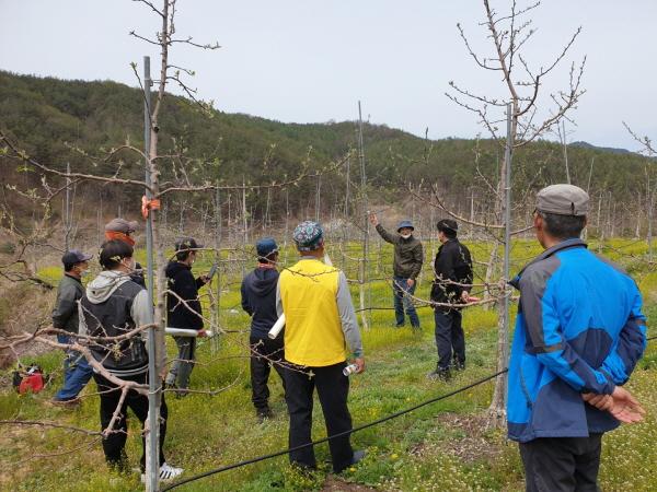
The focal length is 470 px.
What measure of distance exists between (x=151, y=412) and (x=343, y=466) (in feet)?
6.14

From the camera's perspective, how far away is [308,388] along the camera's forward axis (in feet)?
12.5

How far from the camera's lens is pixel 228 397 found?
568 centimetres

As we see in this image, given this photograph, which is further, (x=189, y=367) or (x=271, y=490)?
(x=189, y=367)

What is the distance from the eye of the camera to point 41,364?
289 inches

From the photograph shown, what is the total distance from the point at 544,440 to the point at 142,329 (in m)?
2.03

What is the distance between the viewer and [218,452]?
15.0 feet

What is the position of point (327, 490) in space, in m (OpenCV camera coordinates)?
(0.00, 1.88, 3.61)

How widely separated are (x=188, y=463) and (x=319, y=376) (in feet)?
5.62

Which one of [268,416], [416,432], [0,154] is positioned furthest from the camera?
[268,416]

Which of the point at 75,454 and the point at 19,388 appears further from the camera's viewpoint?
the point at 19,388

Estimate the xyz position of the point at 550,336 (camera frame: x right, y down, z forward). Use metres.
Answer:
(0.97, 0.39, 2.04)

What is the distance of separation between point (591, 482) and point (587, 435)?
1.38ft

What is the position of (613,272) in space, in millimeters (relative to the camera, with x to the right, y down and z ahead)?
(1313, 123, 2160)

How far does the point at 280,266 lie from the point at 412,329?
6703 millimetres

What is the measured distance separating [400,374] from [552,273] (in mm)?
4876

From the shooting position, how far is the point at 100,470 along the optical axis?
4.12 m

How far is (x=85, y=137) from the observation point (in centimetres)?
6869

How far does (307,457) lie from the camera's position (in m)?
3.74

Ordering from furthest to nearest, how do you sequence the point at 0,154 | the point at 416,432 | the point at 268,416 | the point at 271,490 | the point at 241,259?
the point at 268,416 → the point at 416,432 → the point at 271,490 → the point at 241,259 → the point at 0,154

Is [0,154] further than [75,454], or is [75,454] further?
[75,454]

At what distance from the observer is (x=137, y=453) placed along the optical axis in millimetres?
4449

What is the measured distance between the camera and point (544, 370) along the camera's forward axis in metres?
2.14
